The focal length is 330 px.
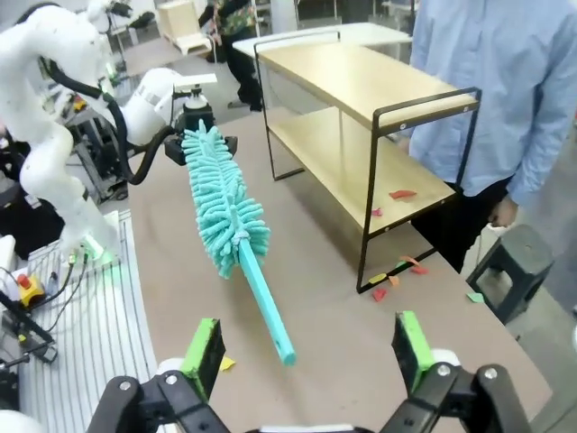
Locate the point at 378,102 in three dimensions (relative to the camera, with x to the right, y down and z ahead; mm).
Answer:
(119, -160, 399)

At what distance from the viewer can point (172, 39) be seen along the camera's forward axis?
202.1 cm

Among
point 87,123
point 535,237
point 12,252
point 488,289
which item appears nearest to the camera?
point 12,252

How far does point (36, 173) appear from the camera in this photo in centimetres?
61.1

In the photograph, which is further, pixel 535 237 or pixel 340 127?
pixel 535 237

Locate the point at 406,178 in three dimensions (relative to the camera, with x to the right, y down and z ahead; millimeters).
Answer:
(216, -83, 566)

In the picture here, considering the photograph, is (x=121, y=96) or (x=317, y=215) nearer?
(x=317, y=215)

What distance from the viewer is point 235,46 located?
1.971m

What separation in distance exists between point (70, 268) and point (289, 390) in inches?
28.86

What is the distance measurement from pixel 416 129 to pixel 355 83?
17.81 inches

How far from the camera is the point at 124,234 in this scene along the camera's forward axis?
96.5 centimetres

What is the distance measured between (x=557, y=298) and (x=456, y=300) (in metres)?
1.378

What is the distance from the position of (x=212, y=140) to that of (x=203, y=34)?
206.2cm

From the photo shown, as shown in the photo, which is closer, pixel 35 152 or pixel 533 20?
pixel 533 20

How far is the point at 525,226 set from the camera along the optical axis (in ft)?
3.738

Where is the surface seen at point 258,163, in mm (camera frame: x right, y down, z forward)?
(-84, -170, 914)

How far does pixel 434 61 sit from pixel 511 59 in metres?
0.210

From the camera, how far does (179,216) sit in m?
0.792

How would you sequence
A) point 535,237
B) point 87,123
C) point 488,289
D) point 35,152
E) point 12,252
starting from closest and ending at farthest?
1. point 35,152
2. point 12,252
3. point 535,237
4. point 488,289
5. point 87,123

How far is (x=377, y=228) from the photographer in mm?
487

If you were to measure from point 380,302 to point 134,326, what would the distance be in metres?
0.593

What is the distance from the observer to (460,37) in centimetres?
57.7

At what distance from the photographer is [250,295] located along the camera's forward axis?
61.4 centimetres
